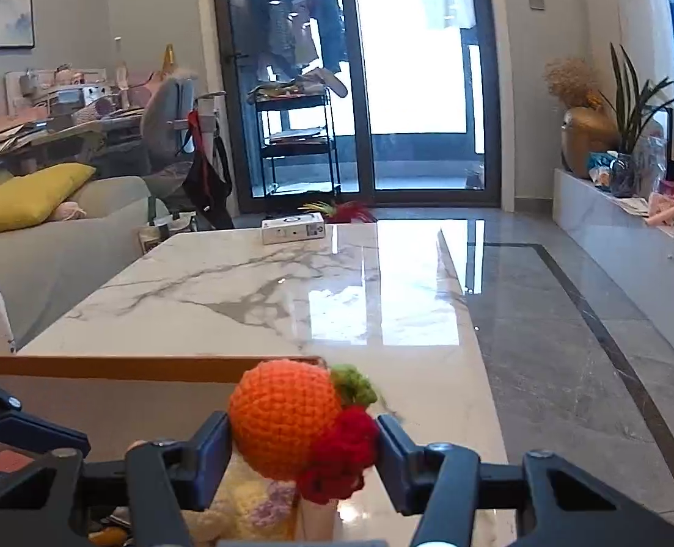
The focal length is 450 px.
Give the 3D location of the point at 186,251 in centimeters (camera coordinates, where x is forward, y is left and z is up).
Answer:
(84.9, 28.7, 4.6)

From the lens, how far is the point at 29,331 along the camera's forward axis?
0.921 meters

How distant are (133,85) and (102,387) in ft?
9.002

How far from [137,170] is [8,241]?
0.847 metres

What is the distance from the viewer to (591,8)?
1.897 m

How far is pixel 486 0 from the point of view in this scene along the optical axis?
2253 mm

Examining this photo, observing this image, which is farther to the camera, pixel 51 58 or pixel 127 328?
pixel 51 58

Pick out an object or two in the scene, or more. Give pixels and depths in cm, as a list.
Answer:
- small white box (293, 227): 83.7 cm

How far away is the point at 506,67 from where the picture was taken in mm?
2304

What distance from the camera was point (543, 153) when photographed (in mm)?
2417

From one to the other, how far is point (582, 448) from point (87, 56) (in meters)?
3.024

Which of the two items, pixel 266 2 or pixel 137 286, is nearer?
pixel 137 286

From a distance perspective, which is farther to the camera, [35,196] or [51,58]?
[51,58]

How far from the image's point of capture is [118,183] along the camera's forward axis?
1.550 meters

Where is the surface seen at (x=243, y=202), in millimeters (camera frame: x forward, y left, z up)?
(2793, 575, 448)

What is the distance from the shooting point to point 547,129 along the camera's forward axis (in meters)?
2.357

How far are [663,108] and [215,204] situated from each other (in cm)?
199.5

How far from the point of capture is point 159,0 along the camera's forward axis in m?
2.393
